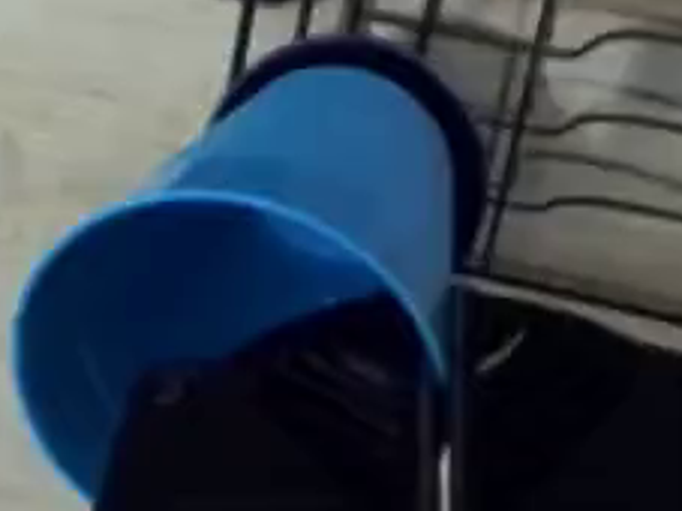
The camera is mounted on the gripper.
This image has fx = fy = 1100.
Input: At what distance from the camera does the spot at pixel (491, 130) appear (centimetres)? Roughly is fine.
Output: Somewhere near 40 centimetres.
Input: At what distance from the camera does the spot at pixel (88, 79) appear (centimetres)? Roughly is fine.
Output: Somewhere near 42 centimetres.
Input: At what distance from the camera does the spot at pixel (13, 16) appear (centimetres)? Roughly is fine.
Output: Somewhere near 42 centimetres.
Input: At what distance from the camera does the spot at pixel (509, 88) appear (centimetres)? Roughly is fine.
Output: Somewhere near 40 centimetres.
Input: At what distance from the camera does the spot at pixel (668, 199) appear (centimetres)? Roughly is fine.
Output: Somewhere near 39 centimetres.
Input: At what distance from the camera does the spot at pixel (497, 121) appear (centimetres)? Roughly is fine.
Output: Somewhere near 40 centimetres.
